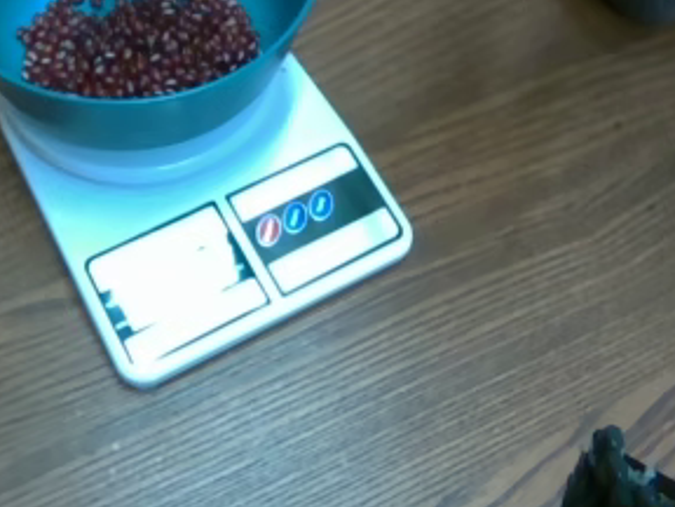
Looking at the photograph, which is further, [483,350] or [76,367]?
[483,350]

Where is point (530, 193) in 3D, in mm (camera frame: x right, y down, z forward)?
(97, -31, 409)

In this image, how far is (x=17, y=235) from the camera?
0.357m

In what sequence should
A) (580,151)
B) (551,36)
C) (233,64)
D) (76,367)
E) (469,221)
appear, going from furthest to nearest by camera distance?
(551,36) → (580,151) → (469,221) → (233,64) → (76,367)

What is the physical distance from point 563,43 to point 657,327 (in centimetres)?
17.3

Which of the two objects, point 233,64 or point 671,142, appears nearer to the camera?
point 233,64

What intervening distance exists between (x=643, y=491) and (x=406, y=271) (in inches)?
11.38

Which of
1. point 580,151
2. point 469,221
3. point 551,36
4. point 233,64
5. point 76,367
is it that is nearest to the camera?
point 76,367

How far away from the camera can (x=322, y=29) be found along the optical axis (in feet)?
1.445

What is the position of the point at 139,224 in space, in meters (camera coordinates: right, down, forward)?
(-0.092, -0.014, 0.344)

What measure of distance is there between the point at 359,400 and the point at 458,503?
5.8 cm

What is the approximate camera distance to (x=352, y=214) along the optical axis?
36.8cm

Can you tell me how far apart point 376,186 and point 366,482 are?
5.35 inches

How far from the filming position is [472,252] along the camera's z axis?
38.9 centimetres

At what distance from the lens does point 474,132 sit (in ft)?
1.383

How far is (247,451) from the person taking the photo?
1.084 feet

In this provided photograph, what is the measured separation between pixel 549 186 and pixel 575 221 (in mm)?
22

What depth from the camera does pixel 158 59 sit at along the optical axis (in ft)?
1.177

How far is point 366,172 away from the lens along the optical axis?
1.235 ft

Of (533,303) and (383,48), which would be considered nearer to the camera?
(533,303)

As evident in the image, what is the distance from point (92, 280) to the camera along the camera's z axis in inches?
13.05

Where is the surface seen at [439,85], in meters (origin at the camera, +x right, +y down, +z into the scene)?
(0.055, -0.093, 0.433)

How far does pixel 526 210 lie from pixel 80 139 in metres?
0.224
